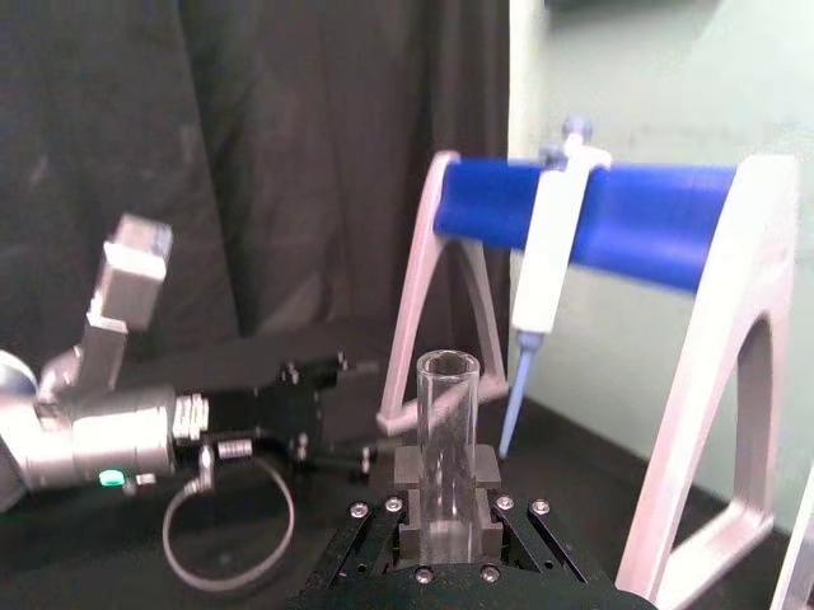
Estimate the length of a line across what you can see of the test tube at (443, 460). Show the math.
True size ≈ 1.5 cm
Endpoints: (420, 460), (475, 460)
Size in the image = 475 - 420 = 55 px
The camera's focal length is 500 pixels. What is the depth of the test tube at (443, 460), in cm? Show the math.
Depth = focal length × true size / size in the image = 500 × 1.5 / 55 = 13.6 cm
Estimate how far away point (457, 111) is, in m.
0.82
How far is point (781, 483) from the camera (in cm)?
65.5
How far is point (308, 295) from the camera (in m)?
0.82
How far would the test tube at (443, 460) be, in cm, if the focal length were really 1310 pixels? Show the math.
Depth = focal length × true size / size in the image = 1310 × 1.5 / 55 = 35.7 cm
